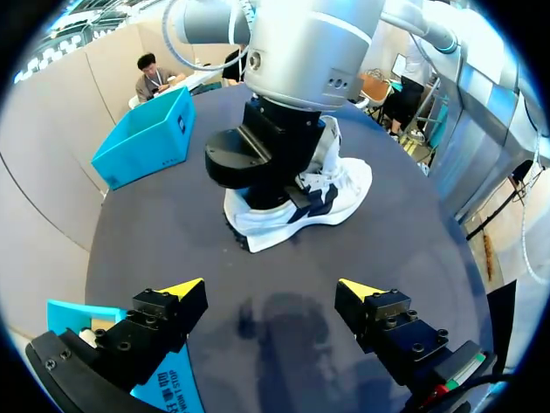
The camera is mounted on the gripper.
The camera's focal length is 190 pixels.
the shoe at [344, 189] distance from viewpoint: 28.5 cm
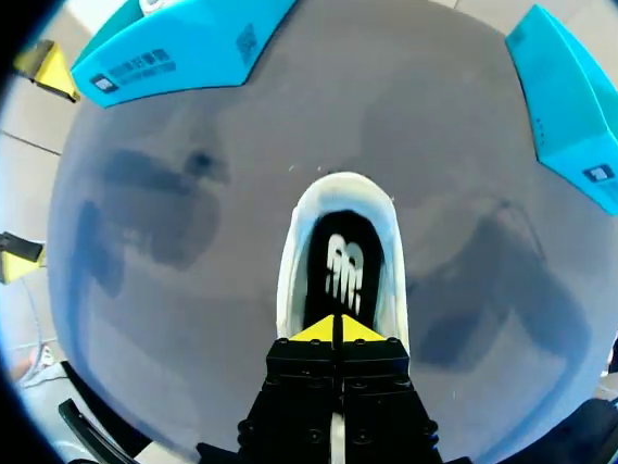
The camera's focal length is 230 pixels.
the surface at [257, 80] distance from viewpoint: 22.9 cm
